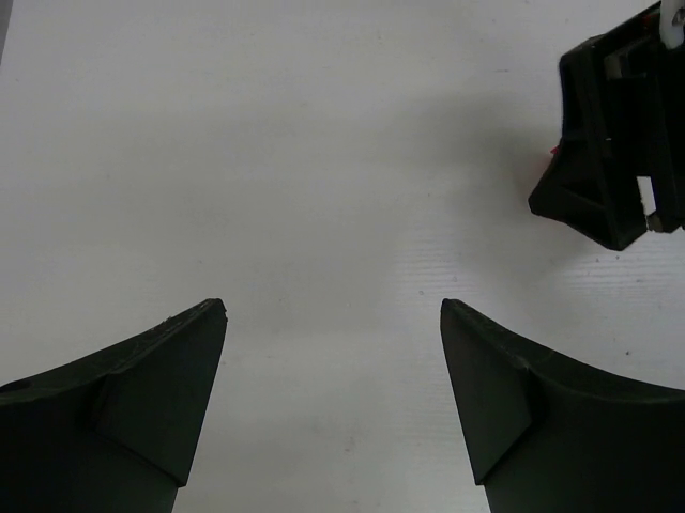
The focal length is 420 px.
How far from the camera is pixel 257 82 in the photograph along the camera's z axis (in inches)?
12.52

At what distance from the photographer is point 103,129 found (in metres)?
0.315

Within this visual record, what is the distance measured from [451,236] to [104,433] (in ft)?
0.798

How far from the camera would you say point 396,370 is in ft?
0.878

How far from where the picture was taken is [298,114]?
31.0 centimetres

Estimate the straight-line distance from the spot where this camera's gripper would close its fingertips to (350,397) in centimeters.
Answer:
13.5

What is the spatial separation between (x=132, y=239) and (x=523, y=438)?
289mm

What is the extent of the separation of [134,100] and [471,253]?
0.909ft

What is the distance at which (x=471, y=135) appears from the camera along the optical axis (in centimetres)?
30.1

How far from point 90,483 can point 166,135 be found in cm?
28.8

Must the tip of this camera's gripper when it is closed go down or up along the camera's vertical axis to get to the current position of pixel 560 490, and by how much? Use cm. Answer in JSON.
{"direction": "down", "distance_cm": 2.2}

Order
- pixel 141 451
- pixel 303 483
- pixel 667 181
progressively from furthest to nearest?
pixel 303 483, pixel 667 181, pixel 141 451

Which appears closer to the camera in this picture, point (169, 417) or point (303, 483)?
point (169, 417)

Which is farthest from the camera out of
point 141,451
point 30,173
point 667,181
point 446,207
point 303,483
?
point 30,173

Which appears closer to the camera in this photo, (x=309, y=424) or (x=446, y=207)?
(x=309, y=424)

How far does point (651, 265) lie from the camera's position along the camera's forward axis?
0.274 m

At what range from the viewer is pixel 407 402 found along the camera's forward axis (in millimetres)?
263

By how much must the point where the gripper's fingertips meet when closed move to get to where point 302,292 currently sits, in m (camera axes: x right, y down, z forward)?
(-0.023, 0.004, 0.132)

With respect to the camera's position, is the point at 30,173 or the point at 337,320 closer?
the point at 337,320

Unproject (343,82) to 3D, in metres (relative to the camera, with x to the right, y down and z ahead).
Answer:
(-0.002, -0.136, 0.315)

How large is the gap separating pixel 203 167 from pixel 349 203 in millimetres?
110

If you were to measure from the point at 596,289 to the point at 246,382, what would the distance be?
0.236m

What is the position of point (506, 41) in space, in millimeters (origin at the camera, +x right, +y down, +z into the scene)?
(123, -169, 316)

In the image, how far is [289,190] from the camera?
0.976 ft

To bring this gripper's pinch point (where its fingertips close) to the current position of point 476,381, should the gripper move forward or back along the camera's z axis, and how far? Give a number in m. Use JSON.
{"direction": "back", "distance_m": 0.042}

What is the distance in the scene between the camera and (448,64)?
1.030 ft

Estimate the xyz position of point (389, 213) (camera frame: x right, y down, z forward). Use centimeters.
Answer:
(3.0, -3.4, 29.1)
